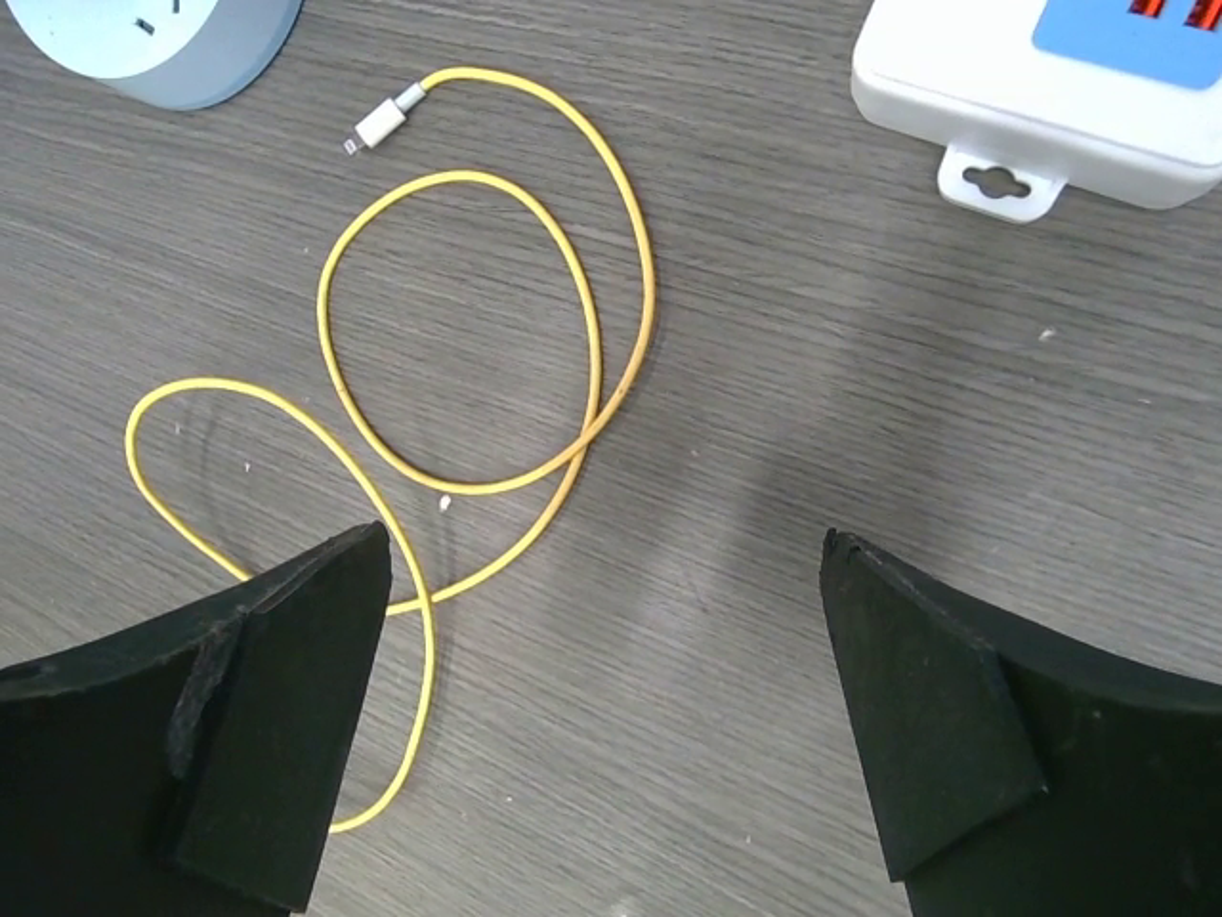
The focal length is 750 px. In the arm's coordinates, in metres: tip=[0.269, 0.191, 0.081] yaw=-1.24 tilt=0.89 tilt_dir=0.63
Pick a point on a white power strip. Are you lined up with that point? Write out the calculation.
White power strip: at (1045, 96)
Going straight down, the gripper lands at: (682, 514)
Gap right in the picture ≈ 0.082 m
Gap up in the picture ≈ 0.090 m
Picture right, in the arm's axes = (cos(yaw), sin(yaw)) = (cos(-1.24), sin(-1.24)) = (0.325, -0.946)
Picture up, in the arm's axes = (-sin(yaw), cos(yaw)) = (0.946, 0.325)
Move = gap right * picture right + gap up * picture up = 0.082 * (0.325, -0.946) + 0.090 * (0.946, 0.325) = (0.112, -0.048) m
New position = tip + move = (0.269, 0.191) + (0.112, -0.048) = (0.381, 0.143) m
Length of the move = sqrt(0.112^2 + (-0.048)^2) = 0.122 m
Lined up (within 0.02 m)? 0.122 >= 0.02, so no
